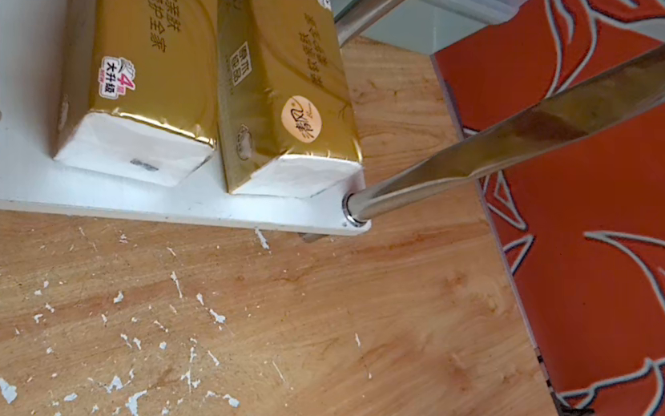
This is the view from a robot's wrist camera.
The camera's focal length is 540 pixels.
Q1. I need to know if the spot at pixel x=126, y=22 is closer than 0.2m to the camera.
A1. no

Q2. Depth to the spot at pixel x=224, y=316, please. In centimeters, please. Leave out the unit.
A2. 45.0

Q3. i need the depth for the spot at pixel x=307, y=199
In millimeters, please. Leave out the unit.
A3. 466

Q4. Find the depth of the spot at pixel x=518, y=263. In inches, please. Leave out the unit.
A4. 33.7

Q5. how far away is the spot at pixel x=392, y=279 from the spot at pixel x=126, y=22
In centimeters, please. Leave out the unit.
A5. 40.7

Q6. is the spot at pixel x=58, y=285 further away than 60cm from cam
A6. no

